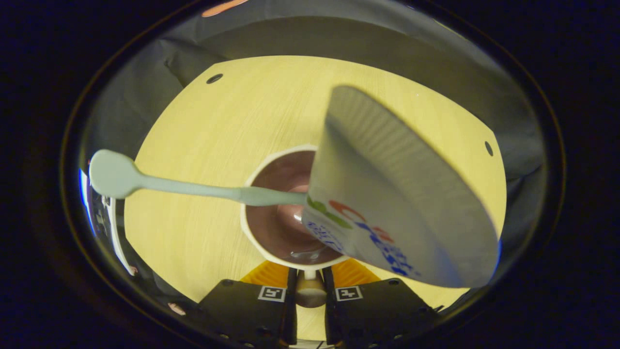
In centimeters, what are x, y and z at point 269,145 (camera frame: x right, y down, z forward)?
(-6.5, -5.7, 22.5)

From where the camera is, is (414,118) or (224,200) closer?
(224,200)

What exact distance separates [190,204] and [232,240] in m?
0.105

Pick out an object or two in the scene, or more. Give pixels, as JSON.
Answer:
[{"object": "white cup", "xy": [256, 242]}]

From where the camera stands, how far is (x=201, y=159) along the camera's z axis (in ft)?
0.721

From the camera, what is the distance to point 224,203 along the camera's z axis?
0.656 ft

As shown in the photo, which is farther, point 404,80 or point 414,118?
point 404,80

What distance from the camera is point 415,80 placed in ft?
0.919

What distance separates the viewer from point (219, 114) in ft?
0.807

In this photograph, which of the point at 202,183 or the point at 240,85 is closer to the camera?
the point at 202,183

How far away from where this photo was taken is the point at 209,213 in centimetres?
19.6

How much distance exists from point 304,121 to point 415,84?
14.78 inches

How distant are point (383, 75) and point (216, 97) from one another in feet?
1.398

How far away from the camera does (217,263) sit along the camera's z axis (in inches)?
6.81

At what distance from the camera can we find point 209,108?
253mm

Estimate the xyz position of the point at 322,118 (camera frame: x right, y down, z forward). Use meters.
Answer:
(0.018, -0.115, 0.239)

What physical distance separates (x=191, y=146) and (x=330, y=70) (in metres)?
0.365

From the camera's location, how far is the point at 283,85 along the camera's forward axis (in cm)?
26.5
